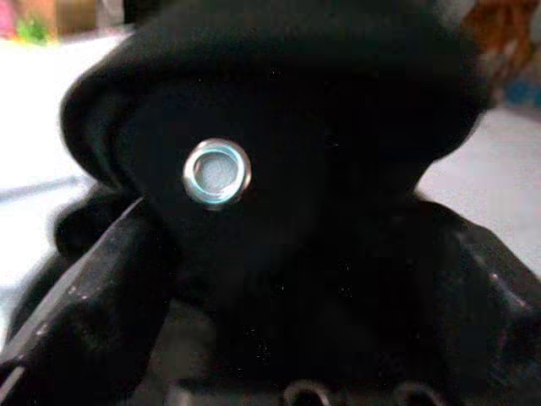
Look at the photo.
How far apart are the small metal eyelet at (217, 172) and pixel (253, 118) in real space, point to point? Answer: 1.3 cm
Find the distance between pixel (78, 101) and the camera. Answer: 7.5 cm
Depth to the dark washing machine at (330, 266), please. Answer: not in this picture
